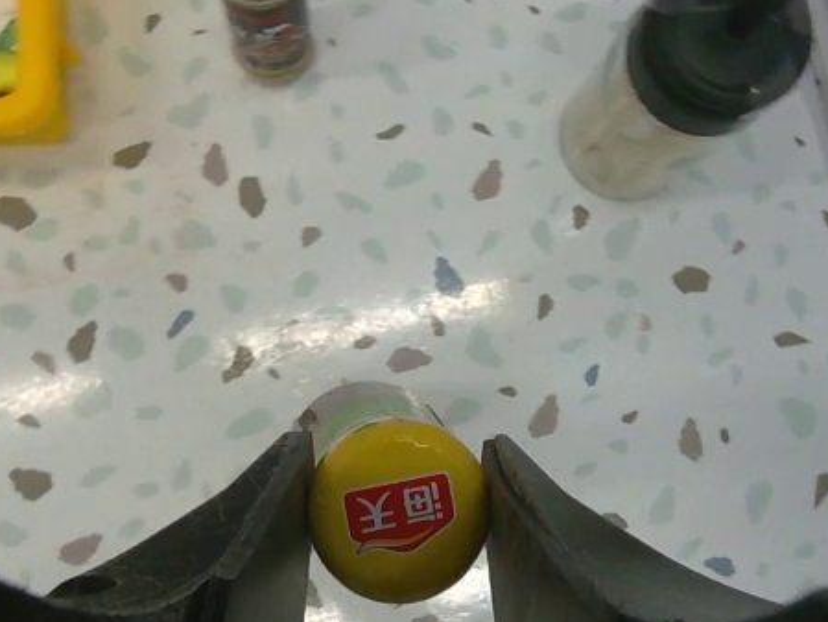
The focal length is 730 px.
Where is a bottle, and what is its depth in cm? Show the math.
Pixel: (720, 41)
Opposite edges: (644, 3), (742, 126)
Apparent span = √((742 − 644)² + (126 − 3)²) = 157 px
True span ≈ 5.7 cm
Depth = focal length × true span ÷ apparent span = 730 × 5.7 ÷ 157 = 26.5 cm
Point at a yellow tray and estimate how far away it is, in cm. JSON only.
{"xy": [28, 115], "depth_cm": 28.6}
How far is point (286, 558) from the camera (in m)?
0.11
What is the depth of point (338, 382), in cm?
34.8
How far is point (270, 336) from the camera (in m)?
0.35
